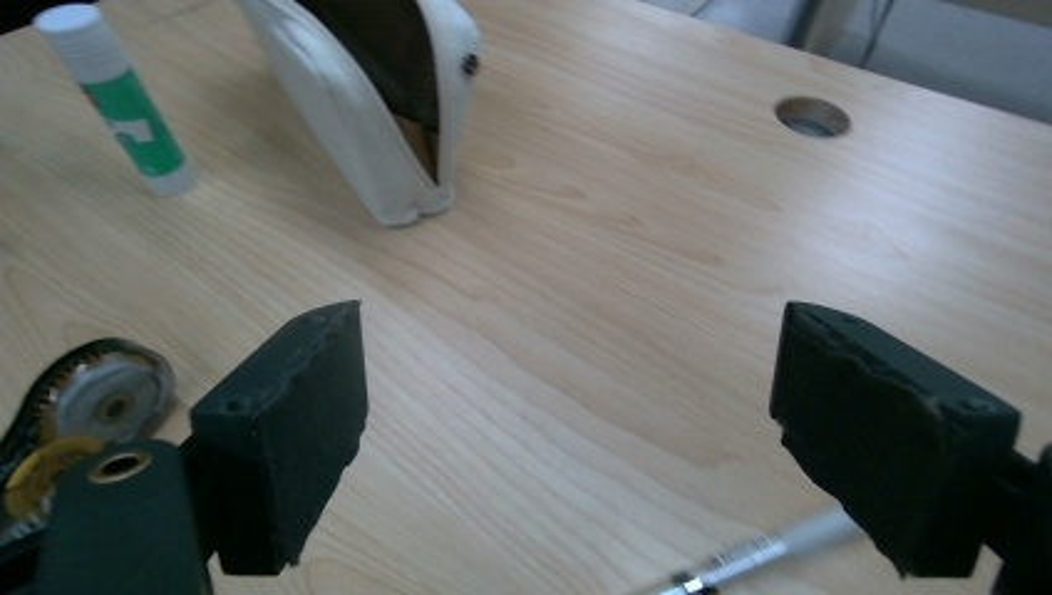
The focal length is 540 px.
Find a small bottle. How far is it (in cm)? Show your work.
Position in the image: (75, 28)
Opposite edges: (99, 111), (140, 83)
Size in pixels = sqrt((140 - 99)^2 + (111 - 83)^2) = 50 px
Physical size ≈ 2.4 cm
Depth = focal length * physical size / size in pixels = 540 * 2.4 / 50 = 25.9 cm
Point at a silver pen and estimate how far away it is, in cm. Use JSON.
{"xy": [822, 529], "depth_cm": 19.9}
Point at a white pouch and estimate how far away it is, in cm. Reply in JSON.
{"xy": [373, 132], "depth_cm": 24.6}
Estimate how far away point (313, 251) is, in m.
0.284
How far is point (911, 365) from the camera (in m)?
0.071
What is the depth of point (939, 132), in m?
0.354
